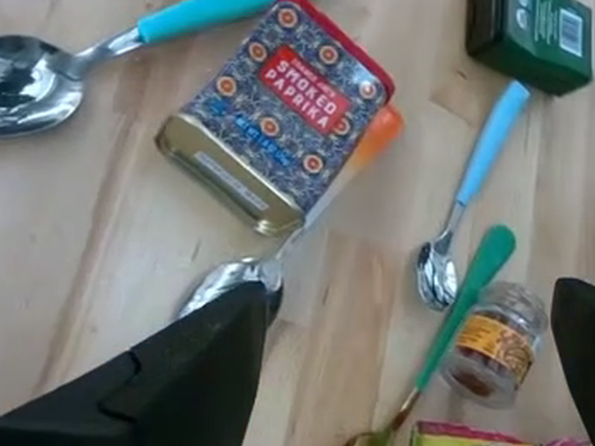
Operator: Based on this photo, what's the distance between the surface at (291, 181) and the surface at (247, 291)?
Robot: 118 mm
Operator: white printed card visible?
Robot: no
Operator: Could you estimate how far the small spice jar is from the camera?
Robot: 256 mm
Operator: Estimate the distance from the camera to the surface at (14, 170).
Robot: 221 mm
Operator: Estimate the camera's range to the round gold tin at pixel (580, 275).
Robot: I don't see a round gold tin.
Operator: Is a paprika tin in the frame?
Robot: yes
